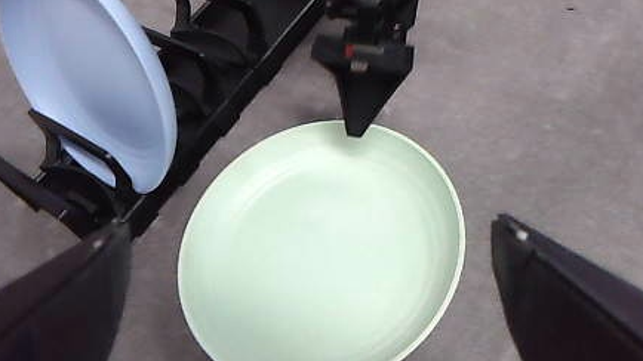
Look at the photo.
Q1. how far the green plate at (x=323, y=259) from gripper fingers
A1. 0.35 meters.

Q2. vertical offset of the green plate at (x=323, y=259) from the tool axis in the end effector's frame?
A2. Down by 0.20 meters.

